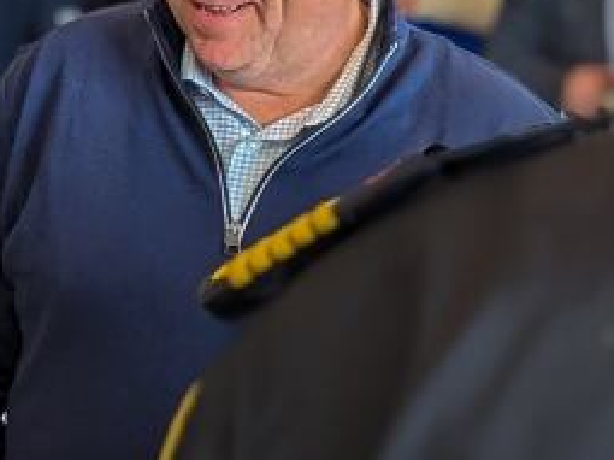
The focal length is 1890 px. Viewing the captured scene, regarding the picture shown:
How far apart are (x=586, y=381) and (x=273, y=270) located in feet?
0.61

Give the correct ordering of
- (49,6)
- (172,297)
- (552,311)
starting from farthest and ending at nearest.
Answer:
(49,6)
(172,297)
(552,311)

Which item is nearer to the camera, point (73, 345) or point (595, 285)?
point (595, 285)

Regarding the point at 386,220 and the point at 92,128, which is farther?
the point at 92,128

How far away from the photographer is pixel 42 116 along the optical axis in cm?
169

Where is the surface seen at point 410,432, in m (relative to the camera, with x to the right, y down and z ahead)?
(0.04, 0.08, 0.75)

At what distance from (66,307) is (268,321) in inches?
33.4

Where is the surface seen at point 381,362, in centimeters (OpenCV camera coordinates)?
(3, 5, 77)

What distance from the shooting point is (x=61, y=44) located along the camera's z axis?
172 cm

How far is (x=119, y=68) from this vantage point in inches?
67.0

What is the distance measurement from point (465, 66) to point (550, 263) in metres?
1.01

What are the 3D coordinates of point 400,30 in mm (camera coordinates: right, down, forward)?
(84, -180, 1719)

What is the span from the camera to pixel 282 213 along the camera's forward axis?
1.62 meters

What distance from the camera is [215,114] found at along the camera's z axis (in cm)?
168

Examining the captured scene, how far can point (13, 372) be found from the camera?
1.77m

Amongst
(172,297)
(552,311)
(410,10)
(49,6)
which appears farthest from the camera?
(49,6)

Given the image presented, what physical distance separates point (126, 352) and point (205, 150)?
0.19 metres

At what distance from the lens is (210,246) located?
1629 mm

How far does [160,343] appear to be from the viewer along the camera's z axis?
1625 millimetres

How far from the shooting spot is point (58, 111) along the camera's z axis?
1.67m

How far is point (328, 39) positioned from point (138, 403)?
14.6 inches

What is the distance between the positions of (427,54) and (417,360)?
98 centimetres

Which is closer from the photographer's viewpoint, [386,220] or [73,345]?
[386,220]
